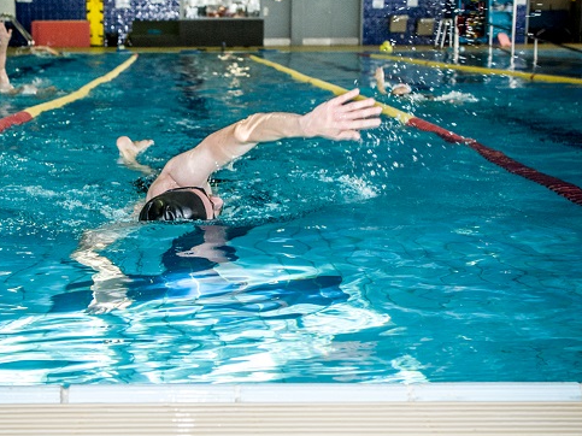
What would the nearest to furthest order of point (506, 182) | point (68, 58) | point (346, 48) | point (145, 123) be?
point (506, 182) < point (145, 123) < point (68, 58) < point (346, 48)

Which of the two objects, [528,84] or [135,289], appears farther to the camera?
[528,84]

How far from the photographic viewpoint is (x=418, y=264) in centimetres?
327

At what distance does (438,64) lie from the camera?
1511cm

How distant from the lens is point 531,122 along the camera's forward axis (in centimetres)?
778

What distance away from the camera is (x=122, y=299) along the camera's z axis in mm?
2811

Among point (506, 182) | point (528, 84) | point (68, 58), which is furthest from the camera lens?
point (68, 58)

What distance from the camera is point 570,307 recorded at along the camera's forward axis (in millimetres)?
2780

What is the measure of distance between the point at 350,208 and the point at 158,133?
3.58 m

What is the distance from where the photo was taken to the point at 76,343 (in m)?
2.39

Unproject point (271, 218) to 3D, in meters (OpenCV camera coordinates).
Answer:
(-0.10, 0.00, 4.03)

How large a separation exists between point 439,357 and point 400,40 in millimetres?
21505

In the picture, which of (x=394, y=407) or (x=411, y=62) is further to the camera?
(x=411, y=62)

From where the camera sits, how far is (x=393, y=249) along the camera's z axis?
349cm

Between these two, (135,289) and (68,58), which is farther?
(68,58)

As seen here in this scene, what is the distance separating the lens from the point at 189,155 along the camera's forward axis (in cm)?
374

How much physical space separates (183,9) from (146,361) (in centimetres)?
2197

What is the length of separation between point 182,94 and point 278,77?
2622 mm

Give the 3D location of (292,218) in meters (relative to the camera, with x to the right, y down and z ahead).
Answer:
(0.01, 0.00, 4.03)

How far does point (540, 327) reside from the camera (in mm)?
2601

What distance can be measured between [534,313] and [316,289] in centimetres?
75

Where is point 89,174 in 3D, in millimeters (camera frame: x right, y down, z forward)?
(-1333, -291, 5304)

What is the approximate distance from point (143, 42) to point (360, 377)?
802 inches
